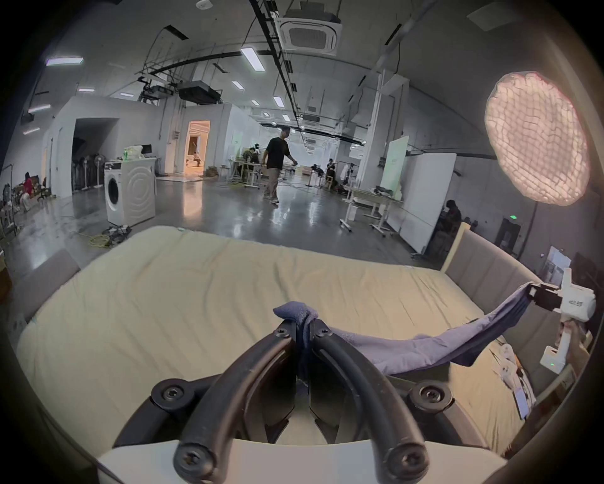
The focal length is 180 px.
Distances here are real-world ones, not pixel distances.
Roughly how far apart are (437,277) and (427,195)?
7.515 feet

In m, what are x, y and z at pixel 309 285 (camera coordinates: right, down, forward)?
(0.028, 0.159, 0.661)

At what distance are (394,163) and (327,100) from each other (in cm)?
471.1

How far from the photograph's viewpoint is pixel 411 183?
3098 mm

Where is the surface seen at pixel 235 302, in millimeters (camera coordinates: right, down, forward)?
(-203, 179, 500)

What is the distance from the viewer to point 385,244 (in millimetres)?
2739

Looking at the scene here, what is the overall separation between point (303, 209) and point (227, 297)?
3.38 metres

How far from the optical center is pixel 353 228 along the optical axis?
321.5 centimetres

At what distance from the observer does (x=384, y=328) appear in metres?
0.51

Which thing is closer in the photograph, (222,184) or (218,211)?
(218,211)

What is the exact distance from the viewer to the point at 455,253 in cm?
90.0

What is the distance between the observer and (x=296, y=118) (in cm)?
596.9

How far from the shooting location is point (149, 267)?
1.692 ft

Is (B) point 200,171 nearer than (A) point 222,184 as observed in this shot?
No

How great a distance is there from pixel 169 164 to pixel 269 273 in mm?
7371

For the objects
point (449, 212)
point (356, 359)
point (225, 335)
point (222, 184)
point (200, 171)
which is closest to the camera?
point (356, 359)

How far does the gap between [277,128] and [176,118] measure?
4059 millimetres

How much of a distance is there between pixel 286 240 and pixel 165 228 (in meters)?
1.50

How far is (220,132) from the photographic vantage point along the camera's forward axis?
5.27 m

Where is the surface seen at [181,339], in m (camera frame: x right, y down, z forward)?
(-0.293, 0.235, 0.332)

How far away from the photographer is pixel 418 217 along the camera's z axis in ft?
8.91

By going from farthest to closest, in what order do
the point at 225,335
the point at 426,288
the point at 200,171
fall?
1. the point at 200,171
2. the point at 426,288
3. the point at 225,335

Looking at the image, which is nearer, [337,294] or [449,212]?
[337,294]
